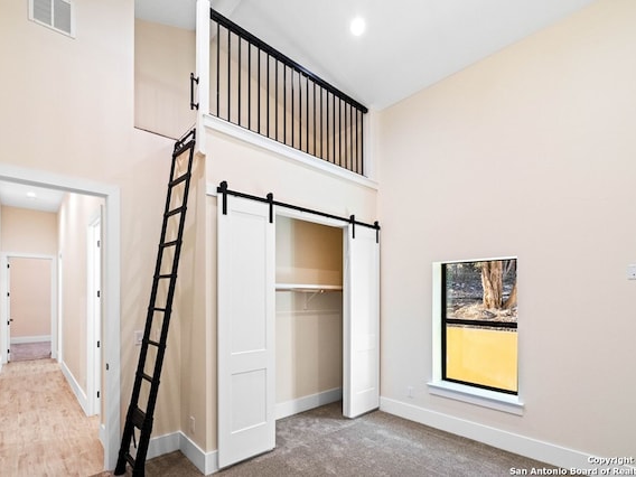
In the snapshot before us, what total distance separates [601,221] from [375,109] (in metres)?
2.65

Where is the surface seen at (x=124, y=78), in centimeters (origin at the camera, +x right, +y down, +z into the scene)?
(-163, -135, 313)

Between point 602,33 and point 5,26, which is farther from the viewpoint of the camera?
point 602,33

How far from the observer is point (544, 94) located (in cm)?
336

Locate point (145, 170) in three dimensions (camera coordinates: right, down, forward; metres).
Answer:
(-1.51, -0.59, 3.23)

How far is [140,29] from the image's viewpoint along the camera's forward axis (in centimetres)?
388

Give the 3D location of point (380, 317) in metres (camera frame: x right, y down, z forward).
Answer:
(0.72, 0.93, 4.47)

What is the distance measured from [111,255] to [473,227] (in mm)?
3273

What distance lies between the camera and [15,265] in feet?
31.4

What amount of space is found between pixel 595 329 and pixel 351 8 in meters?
3.42

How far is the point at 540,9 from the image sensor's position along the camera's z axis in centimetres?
325

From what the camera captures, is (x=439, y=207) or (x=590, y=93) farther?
(x=439, y=207)

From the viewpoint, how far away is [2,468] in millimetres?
2994

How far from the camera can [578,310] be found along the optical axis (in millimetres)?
3086

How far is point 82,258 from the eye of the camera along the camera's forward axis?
4685mm

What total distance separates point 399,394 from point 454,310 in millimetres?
1123

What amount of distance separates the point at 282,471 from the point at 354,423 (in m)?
1.21

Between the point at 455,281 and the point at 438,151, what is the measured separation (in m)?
1.39

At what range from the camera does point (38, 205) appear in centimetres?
746

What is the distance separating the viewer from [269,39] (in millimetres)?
4204

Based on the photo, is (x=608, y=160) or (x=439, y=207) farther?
(x=439, y=207)

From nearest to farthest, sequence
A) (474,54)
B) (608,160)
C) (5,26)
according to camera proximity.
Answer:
(5,26) < (608,160) < (474,54)

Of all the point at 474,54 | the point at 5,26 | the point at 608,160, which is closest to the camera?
the point at 5,26
